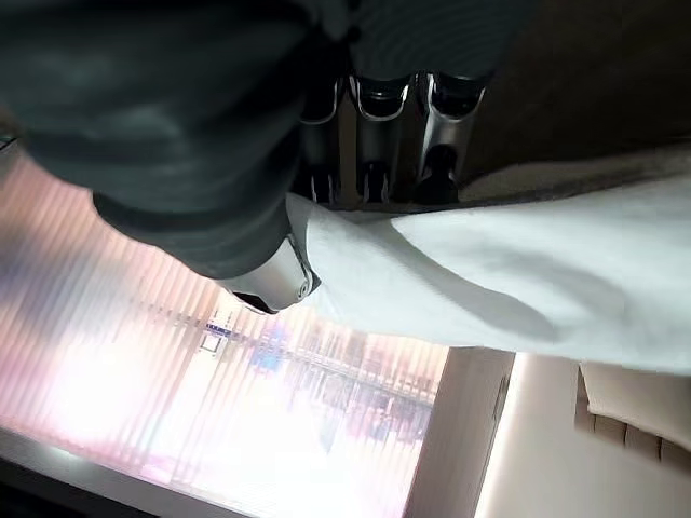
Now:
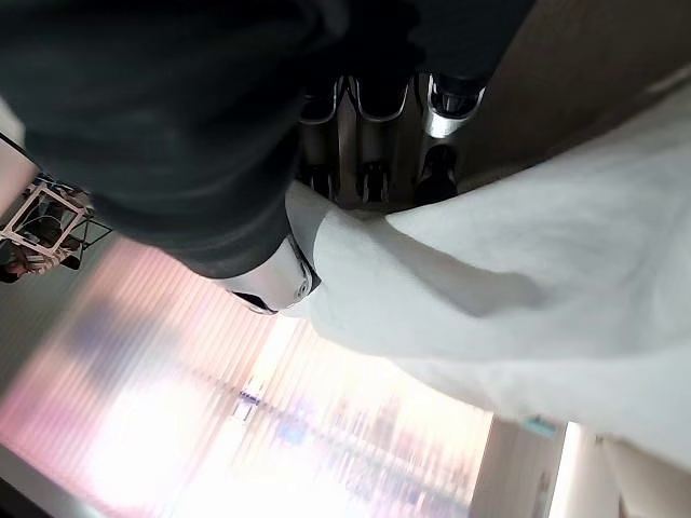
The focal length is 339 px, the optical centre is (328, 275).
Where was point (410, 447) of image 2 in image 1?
[381, 362]
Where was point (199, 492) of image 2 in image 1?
[175, 421]
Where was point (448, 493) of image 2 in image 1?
[413, 397]
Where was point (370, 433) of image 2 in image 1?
[344, 353]
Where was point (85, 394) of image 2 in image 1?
[22, 334]
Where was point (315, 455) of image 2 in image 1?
[292, 377]
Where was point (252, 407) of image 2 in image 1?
[221, 338]
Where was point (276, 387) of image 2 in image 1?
[247, 318]
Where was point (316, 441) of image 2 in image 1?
[292, 364]
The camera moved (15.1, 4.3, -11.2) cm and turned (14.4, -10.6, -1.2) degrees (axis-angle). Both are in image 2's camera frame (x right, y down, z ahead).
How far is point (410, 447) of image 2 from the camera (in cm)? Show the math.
Match in image 1: (381, 362)
Lens distortion: small
Corrected for the turn = (381, 362) rotated by (-14.4, 10.6, 1.2) degrees = (455, 471)
Shift in x = 455 - 410 = 45 px
Pixels from centre = 455 - 328 = 127 px
Depth = (focal length · move right - pixels from centre · move ahead) / shift = (339 · 15.1 - 127 · (-11.2)) / 45 = (5118.9 - (-1422.4)) / 45 = 6541.3 / 45 = 145.4 cm
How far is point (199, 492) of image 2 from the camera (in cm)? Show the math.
Match in image 1: (175, 421)
Lens distortion: small
Corrected for the turn = (175, 421) rotated by (-14.4, 10.6, 1.2) degrees = (225, 518)
Shift in x = 225 - 199 = 26 px
Pixels from centre = 225 - 328 = -103 px
Depth = (focal length · move right - pixels from centre · move ahead) / shift = (339 · 15.1 - (-103) · (-11.2)) / 26 = (5118.9 - 1153.6) / 26 = 3965.3 / 26 = 152.5 cm
